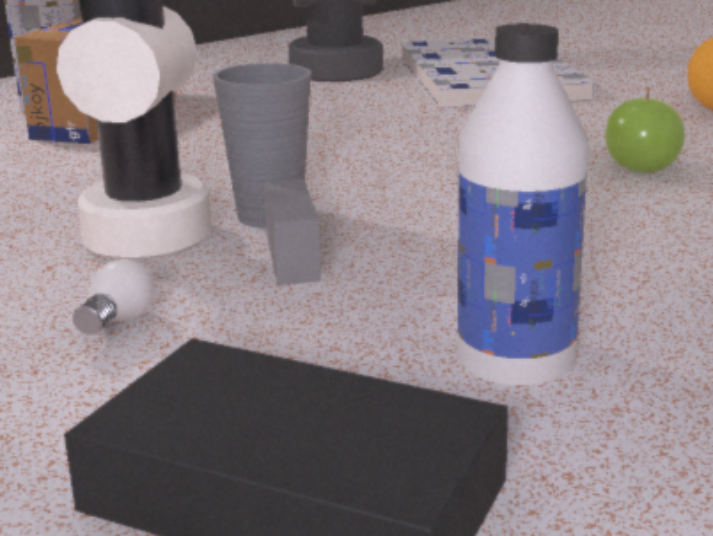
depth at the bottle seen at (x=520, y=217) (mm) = 451
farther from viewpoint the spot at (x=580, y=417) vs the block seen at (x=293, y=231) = block seen at (x=293, y=231)
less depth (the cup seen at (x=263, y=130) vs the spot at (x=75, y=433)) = spot at (x=75, y=433)
